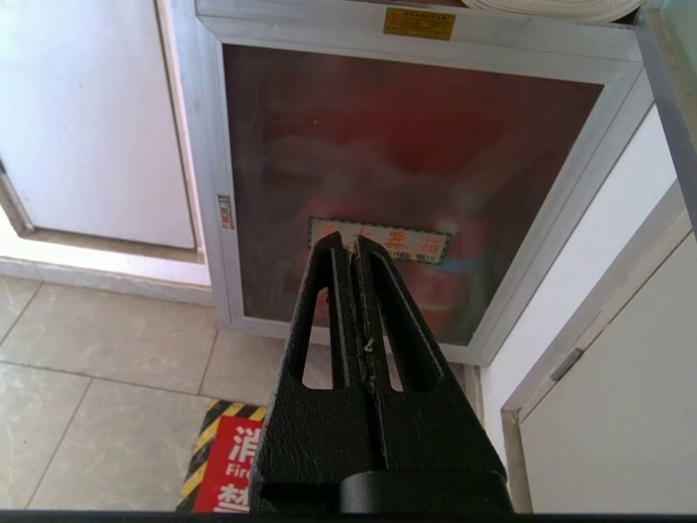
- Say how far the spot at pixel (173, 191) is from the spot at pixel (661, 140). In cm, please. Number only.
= 101.5
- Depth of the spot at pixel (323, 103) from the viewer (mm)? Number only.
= 749
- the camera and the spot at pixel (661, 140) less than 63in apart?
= yes
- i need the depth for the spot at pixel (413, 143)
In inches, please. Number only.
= 31.0
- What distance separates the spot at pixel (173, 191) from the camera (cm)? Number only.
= 118.8
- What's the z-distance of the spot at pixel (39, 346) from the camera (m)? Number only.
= 1.284
